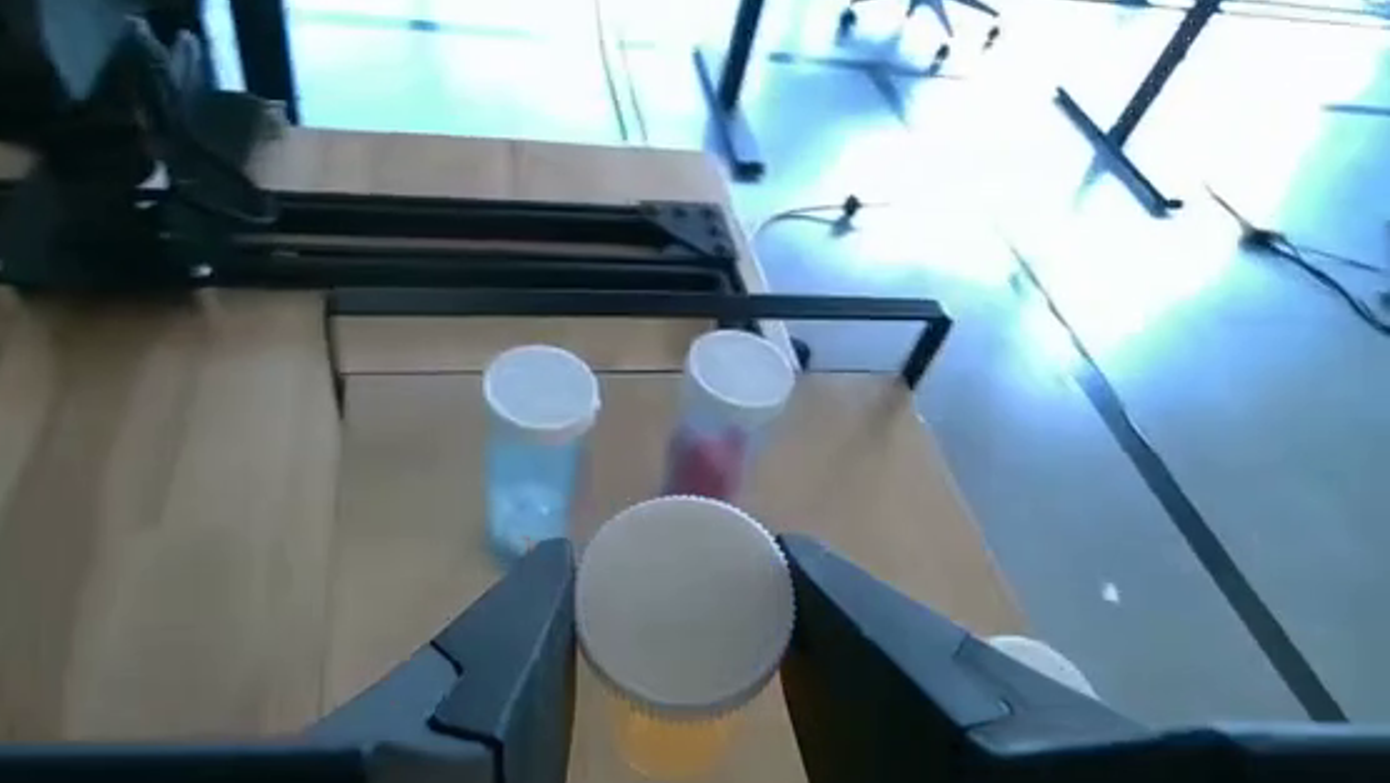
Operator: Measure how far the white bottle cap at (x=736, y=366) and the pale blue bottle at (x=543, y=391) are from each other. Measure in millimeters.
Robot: Roughly 48 mm in a straight line.
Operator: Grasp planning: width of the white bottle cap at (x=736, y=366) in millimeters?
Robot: I'd put it at 25 mm.
